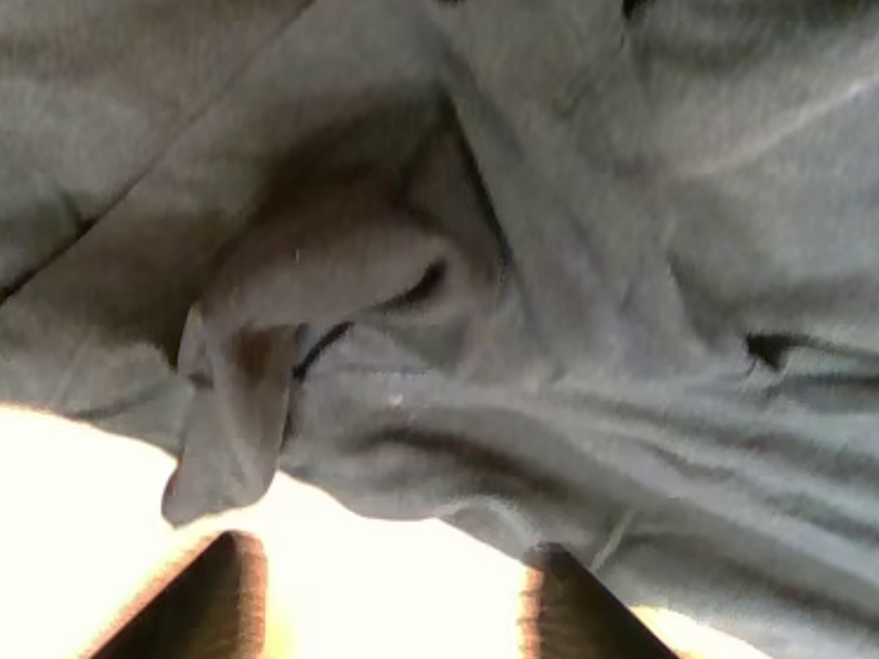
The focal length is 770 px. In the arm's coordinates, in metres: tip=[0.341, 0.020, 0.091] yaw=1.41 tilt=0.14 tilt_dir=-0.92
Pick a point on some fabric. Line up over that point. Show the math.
Fabric: pixel (560, 205)
Going straight down, the gripper lands at: (428, 281)
Error right in the image ~ 0.025 m
Error up in the image ~ 0.015 m
Image right, in the arm's axes = (cos(yaw), sin(yaw)) = (cos(1.41), sin(1.41)) = (0.160, 0.987)
Image up, in the arm's axes = (-sin(yaw), cos(yaw)) = (-0.987, 0.160)
Move = error right * image right + error up * image up = 0.025 * (0.160, 0.987) + 0.015 * (-0.987, 0.160) = (-0.011, 0.027) m
New position = tip + move = (0.341, 0.020) + (-0.011, 0.027) = (0.330, 0.047) m
Distance to move = sqrt((-0.011)**2 + 0.027**2) = 0.029 m
Lined up to begin with (within 0.02 m)? 0.029 >= 0.02, so no
